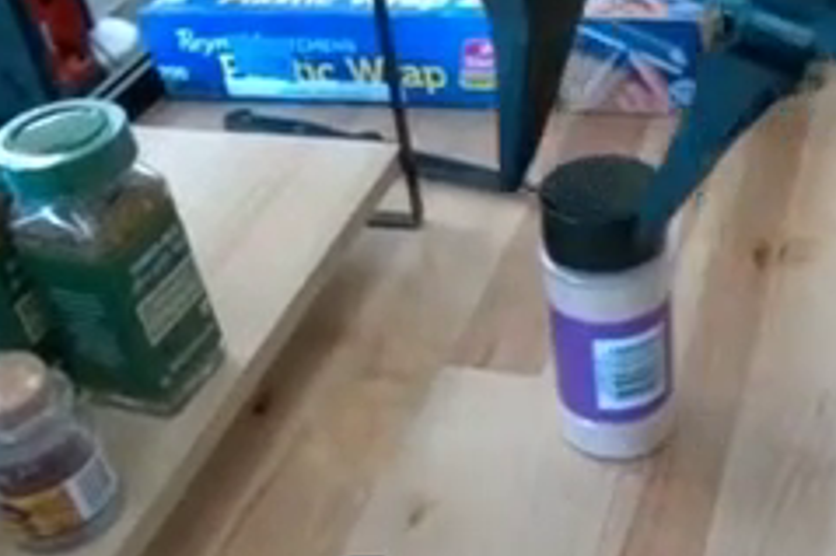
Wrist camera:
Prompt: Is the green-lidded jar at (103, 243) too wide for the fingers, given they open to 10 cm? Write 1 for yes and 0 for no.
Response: 0

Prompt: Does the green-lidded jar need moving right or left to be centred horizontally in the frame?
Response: right

